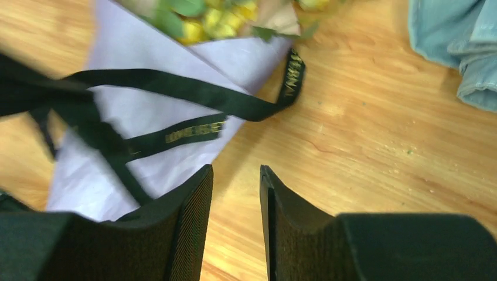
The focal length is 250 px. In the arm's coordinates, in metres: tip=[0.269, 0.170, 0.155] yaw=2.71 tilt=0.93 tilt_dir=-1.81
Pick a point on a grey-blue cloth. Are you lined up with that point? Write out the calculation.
Grey-blue cloth: at (452, 24)
Going straight down, the gripper lands at: (273, 160)
Offset right in the image: about 0.172 m
Offset up in the image: about 0.130 m
Image right, in the arm's axes = (cos(yaw), sin(yaw)) = (cos(2.71), sin(2.71)) = (-0.908, 0.418)
Image up, in the arm's axes = (-sin(yaw), cos(yaw)) = (-0.418, -0.908)
Move = offset right * image right + offset up * image up = 0.172 * (-0.908, 0.418) + 0.130 * (-0.418, -0.908) = (-0.211, -0.046) m
New position = tip + move = (0.269, 0.170) + (-0.211, -0.046) = (0.058, 0.124) m
Length of the move = sqrt((-0.211)^2 + (-0.046)^2) = 0.216 m
Lined up (within 0.02 m)? 0.216 >= 0.02, so no
